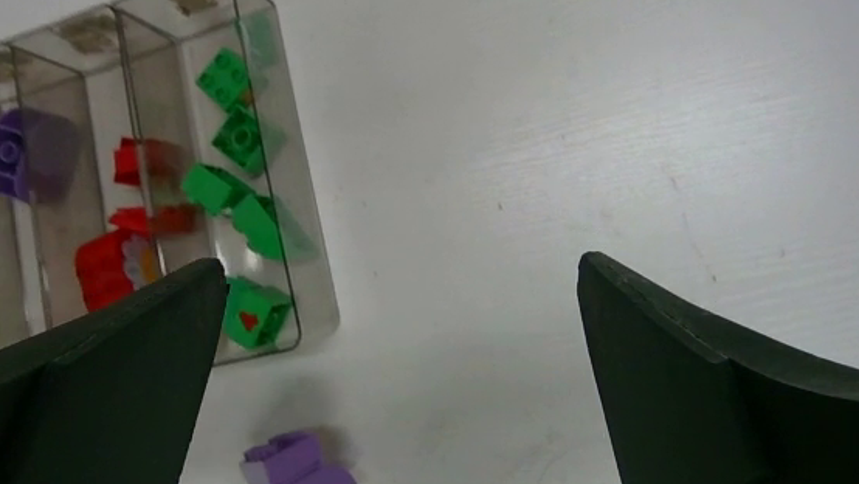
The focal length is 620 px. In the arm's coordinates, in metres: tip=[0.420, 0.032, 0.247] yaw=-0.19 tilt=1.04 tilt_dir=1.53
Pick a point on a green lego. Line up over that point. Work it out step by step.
Green lego: at (258, 309)
Spot straight below the gripper: (505, 275)
Error right in the image: about -0.142 m
Error up in the image: about -0.019 m
Image right, in the arm's axes = (cos(yaw), sin(yaw)) = (cos(-0.19), sin(-0.19)) = (0.982, -0.189)
Image up, in the arm's axes = (-sin(yaw), cos(yaw)) = (0.189, 0.982)
Move = error right * image right + error up * image up = -0.142 * (0.982, -0.189) + (-0.019) * (0.189, 0.982) = (-0.143, 0.008) m
New position = tip + move = (0.420, 0.032) + (-0.143, 0.008) = (0.277, 0.040) m
Length of the move = sqrt((-0.143)^2 + 0.008^2) = 0.143 m
Lined up already (within 0.02 m)? 0.143 >= 0.02, so no
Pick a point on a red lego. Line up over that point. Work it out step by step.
Red lego: at (162, 154)
Spot straight below the gripper: (505, 275)
Error right in the image: about -0.206 m
Error up in the image: about 0.076 m
Image right, in the arm's axes = (cos(yaw), sin(yaw)) = (cos(-0.19), sin(-0.19)) = (0.982, -0.189)
Image up, in the arm's axes = (-sin(yaw), cos(yaw)) = (0.189, 0.982)
Move = error right * image right + error up * image up = -0.206 * (0.982, -0.189) + 0.076 * (0.189, 0.982) = (-0.188, 0.114) m
New position = tip + move = (0.420, 0.032) + (-0.188, 0.114) = (0.232, 0.146) m
Length of the move = sqrt((-0.188)^2 + 0.114^2) = 0.220 m
Lined up already (within 0.02 m)? 0.220 >= 0.02, so no
